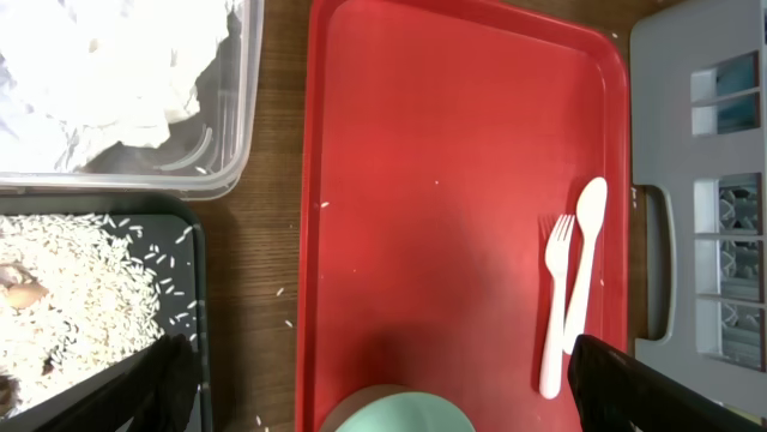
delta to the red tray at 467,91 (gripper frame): 0.068 m right, 0.025 m up, 0.258 m forward.
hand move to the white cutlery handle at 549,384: 0.142 m right, 0.201 m down, 0.163 m forward.
